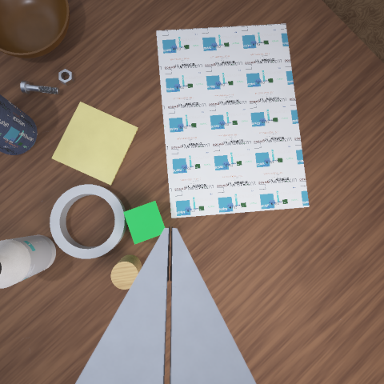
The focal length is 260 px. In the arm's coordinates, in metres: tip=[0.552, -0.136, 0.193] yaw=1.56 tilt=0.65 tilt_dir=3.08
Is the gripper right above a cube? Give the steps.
Cube: pixel (144, 221)
Where the gripper would land if lowered vertically: (164, 223)
Gap right in the image: about -0.027 m
Gap up in the image: about 0.004 m
Image right, in the arm's axes = (cos(yaw), sin(yaw)) = (cos(1.56), sin(1.56)) = (0.011, 1.000)
Image up, in the arm's axes = (-sin(yaw), cos(yaw)) = (-1.000, 0.011)
Move = gap right * image right + gap up * image up = -0.027 * (0.011, 1.000) + 0.004 * (-1.000, 0.011) = (-0.004, -0.027) m
Goal = tip + move = (0.552, -0.136) + (-0.004, -0.027) = (0.548, -0.163) m
Distance to move = sqrt((-0.004)^2 + (-0.027)^2) = 0.027 m
Lined up (within 0.02 m)? 0.027 >= 0.02, so no
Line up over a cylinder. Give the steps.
Cylinder: pixel (126, 271)
Where the gripper would land if lowered vertically: (164, 223)
Gap right in the image: about -0.046 m
Gap up in the image: about -0.059 m
Image right, in the arm's axes = (cos(yaw), sin(yaw)) = (cos(1.56), sin(1.56)) = (0.011, 1.000)
Image up, in the arm's axes = (-sin(yaw), cos(yaw)) = (-1.000, 0.011)
Move = gap right * image right + gap up * image up = -0.046 * (0.011, 1.000) + (-0.059) * (-1.000, 0.011) = (0.058, -0.047) m
Goal = tip + move = (0.552, -0.136) + (0.058, -0.047) = (0.610, -0.183) m
Distance to move = sqrt(0.058^2 + (-0.047)^2) = 0.075 m
Lined up before the move (within 0.02 m)? 0.075 >= 0.02, so no
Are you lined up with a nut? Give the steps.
Nut: pixel (65, 73)
Where the gripper would land if lowered vertically: (164, 223)
Gap right in the image: about -0.157 m
Gap up in the image: about 0.223 m
Image right, in the arm's axes = (cos(yaw), sin(yaw)) = (cos(1.56), sin(1.56)) = (0.011, 1.000)
Image up, in the arm's axes = (-sin(yaw), cos(yaw)) = (-1.000, 0.011)
Move = gap right * image right + gap up * image up = -0.157 * (0.011, 1.000) + 0.223 * (-1.000, 0.011) = (-0.225, -0.155) m
Goal = tip + move = (0.552, -0.136) + (-0.225, -0.155) = (0.327, -0.291) m
Distance to move = sqrt((-0.225)^2 + (-0.155)^2) = 0.273 m
Lined up (within 0.02 m)? 0.273 >= 0.02, so no
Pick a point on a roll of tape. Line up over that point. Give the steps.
Roll of tape: pixel (61, 228)
Where the gripper would land if lowered vertically: (164, 223)
Gap right in the image: about -0.143 m
Gap up in the image: about -0.010 m
Image right, in the arm's axes = (cos(yaw), sin(yaw)) = (cos(1.56), sin(1.56)) = (0.011, 1.000)
Image up, in the arm's axes = (-sin(yaw), cos(yaw)) = (-1.000, 0.011)
Move = gap right * image right + gap up * image up = -0.143 * (0.011, 1.000) + (-0.010) * (-1.000, 0.011) = (0.008, -0.143) m
Goal = tip + move = (0.552, -0.136) + (0.008, -0.143) = (0.560, -0.279) m
Distance to move = sqrt(0.008^2 + (-0.143)^2) = 0.143 m
Lined up before the move (within 0.02 m)? 0.143 >= 0.02, so no
